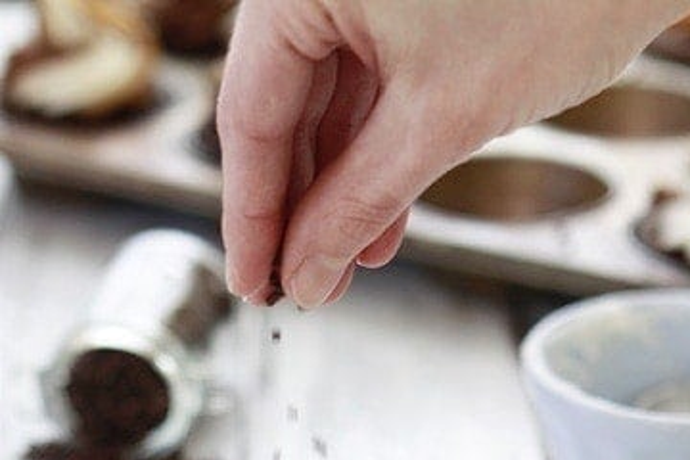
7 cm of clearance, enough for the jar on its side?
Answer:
Yes.
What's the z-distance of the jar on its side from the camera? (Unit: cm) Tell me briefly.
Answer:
Roughly 91.6 cm.
